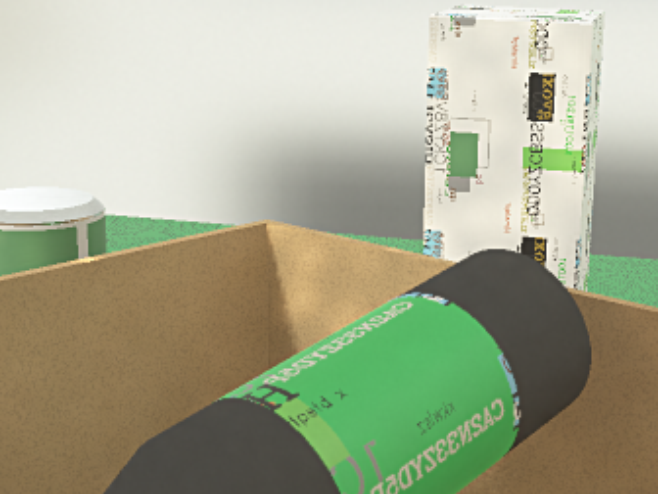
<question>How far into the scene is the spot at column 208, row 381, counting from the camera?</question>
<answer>543 mm</answer>
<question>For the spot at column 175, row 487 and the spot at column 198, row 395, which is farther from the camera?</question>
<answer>The spot at column 198, row 395</answer>
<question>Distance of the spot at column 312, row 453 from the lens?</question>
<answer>328 mm</answer>
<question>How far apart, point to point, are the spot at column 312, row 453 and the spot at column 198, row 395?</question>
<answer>219 mm</answer>
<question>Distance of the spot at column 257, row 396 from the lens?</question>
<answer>341 mm</answer>
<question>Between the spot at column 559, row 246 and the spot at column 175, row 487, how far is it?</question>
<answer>260 mm</answer>
